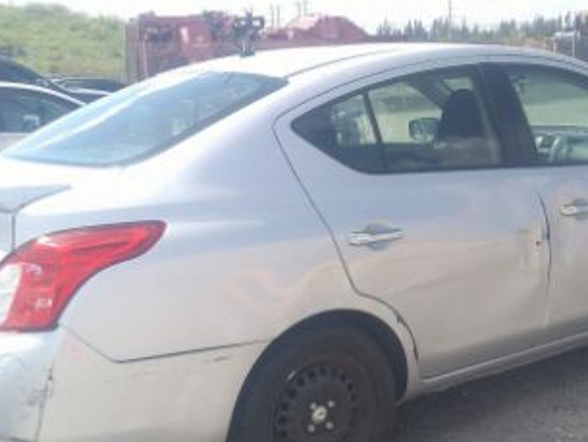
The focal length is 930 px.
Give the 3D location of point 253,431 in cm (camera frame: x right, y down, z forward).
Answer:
(-14, 72, 321)

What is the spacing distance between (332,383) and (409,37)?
2562 cm

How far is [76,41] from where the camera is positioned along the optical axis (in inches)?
2037

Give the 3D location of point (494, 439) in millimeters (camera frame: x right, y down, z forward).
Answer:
(869, 947, 3951)

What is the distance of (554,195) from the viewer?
157 inches

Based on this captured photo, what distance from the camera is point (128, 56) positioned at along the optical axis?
24.3 metres

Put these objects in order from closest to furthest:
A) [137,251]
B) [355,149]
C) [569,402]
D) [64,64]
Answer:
1. [137,251]
2. [355,149]
3. [569,402]
4. [64,64]

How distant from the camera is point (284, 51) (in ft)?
14.3

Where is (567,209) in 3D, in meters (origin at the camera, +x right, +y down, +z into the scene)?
(1.21, -0.05, 4.01)

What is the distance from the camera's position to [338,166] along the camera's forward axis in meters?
3.48

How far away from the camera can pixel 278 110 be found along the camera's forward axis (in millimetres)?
3469

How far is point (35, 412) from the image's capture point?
114 inches

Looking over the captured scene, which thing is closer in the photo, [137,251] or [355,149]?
[137,251]

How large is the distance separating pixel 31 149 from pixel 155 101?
52cm

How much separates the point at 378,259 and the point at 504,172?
824 millimetres

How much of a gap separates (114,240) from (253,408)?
29.1 inches

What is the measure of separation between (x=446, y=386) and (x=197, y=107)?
5.02ft

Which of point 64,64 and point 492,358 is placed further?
point 64,64

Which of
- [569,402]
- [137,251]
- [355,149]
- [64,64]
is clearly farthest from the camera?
[64,64]

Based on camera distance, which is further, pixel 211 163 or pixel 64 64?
pixel 64 64

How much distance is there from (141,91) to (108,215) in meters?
1.26

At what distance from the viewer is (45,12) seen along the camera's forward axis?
2481 inches

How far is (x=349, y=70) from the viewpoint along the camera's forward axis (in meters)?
3.72
